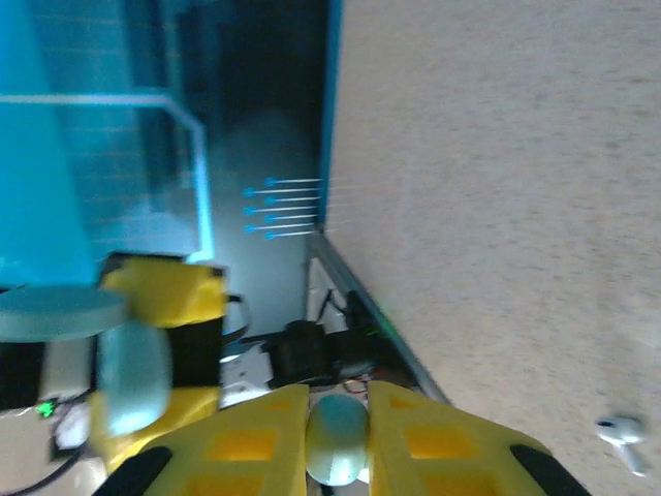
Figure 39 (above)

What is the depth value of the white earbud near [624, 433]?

around 24.1 centimetres

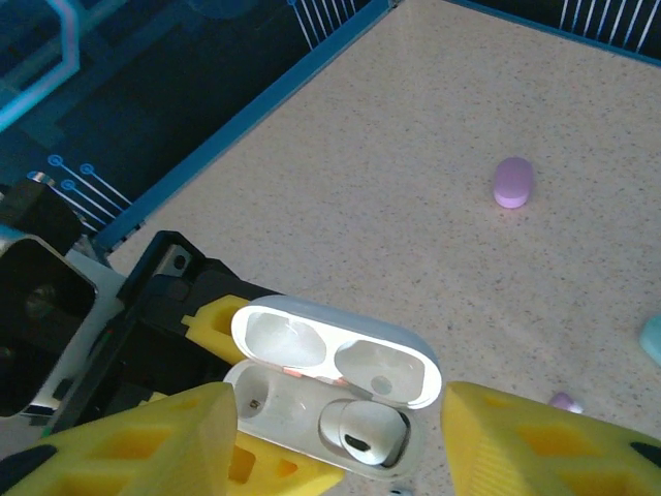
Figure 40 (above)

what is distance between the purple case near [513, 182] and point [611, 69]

around 22.9 centimetres

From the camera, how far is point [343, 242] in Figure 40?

around 52.0 centimetres

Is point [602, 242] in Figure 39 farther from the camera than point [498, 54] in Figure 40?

no

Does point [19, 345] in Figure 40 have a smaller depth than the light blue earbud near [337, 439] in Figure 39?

no

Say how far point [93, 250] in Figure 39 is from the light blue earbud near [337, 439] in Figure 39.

around 73.8 centimetres

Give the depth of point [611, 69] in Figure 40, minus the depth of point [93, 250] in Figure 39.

-17.5 centimetres

